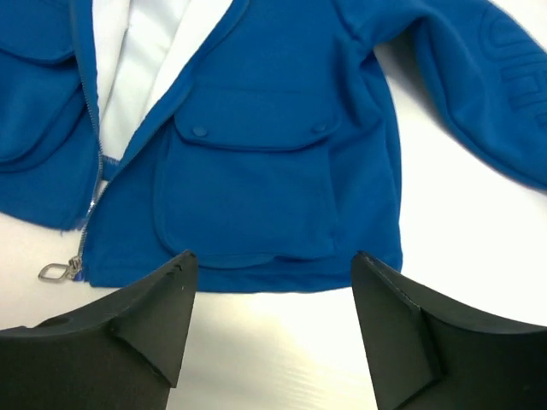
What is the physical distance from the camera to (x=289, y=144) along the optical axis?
12.23 inches

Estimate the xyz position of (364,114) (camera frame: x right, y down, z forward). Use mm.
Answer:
(84, -90, 323)

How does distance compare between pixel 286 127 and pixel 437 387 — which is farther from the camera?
pixel 286 127

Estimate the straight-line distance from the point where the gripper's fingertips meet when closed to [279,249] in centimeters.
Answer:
13.1

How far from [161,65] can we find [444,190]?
0.303 meters

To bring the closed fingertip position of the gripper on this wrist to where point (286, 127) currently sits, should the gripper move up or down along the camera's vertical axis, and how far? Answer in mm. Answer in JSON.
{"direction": "up", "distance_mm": 98}

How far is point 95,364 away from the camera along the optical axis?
65mm

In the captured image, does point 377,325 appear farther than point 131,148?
No

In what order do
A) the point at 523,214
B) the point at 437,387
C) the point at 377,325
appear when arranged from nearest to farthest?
the point at 437,387 → the point at 377,325 → the point at 523,214

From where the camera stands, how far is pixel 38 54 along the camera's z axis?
11.76 inches

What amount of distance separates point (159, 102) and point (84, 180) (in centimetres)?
9.4

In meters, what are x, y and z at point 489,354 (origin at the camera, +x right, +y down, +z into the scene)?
(0.034, 0.023, 0.053)

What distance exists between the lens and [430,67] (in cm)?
33.1

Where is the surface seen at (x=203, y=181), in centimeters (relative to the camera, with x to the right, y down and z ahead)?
(-6.4, -2.3, 29.4)

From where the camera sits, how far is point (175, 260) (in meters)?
0.131

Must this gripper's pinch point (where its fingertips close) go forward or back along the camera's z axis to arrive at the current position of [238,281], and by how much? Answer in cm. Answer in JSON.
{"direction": "forward", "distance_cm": 12.7}

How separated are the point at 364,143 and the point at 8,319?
1.093ft

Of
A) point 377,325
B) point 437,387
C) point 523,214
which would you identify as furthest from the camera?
point 523,214

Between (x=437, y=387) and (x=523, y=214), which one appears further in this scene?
(x=523, y=214)

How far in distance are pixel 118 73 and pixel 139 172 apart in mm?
103

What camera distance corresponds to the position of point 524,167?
0.340m

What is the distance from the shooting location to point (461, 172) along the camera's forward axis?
0.344m

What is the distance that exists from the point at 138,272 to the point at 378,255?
0.202 m

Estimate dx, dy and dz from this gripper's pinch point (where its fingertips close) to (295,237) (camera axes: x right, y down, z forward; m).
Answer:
(0.017, 0.002, 0.135)

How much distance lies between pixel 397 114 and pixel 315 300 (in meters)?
0.213

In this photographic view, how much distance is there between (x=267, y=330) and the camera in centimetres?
27.7

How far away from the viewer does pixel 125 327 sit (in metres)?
0.078
